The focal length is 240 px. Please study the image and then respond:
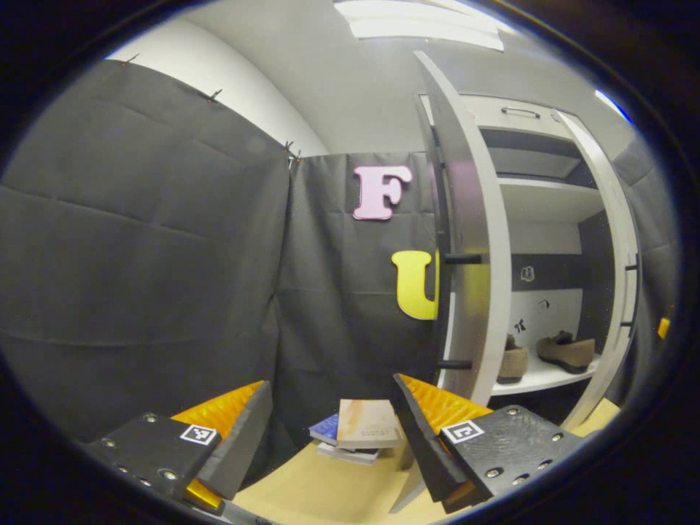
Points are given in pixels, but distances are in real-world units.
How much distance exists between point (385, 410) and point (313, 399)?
44.4 cm

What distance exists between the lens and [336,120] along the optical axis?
2.605 metres

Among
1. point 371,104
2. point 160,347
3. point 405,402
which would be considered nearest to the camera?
point 405,402

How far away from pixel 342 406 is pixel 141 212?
3.259ft

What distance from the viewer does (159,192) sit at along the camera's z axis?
0.527 metres

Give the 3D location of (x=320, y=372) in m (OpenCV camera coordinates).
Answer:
(-0.124, 0.578, 0.966)

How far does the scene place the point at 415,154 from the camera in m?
1.154

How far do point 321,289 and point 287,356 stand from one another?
0.406 meters

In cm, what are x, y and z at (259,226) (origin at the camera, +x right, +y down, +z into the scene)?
(-40.4, -18.6, 97.7)

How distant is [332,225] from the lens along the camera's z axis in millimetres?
1123

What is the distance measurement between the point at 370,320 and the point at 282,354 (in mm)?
460

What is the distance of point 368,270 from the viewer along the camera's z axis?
3.451ft

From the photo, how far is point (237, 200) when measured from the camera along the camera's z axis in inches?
33.95

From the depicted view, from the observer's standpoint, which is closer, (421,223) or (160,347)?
(160,347)

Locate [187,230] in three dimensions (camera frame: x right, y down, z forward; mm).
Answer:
(-541, -126, 635)

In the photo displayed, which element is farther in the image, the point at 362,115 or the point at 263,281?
the point at 362,115

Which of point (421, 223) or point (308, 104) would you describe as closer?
point (421, 223)

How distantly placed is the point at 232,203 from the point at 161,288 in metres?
0.490

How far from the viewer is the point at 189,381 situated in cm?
55.0

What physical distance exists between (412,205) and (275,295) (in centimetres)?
83.0

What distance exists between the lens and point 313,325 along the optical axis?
3.330 ft

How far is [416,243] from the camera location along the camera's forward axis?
1050 millimetres

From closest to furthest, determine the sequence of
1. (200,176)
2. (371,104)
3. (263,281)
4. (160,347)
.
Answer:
(160,347) → (200,176) → (263,281) → (371,104)
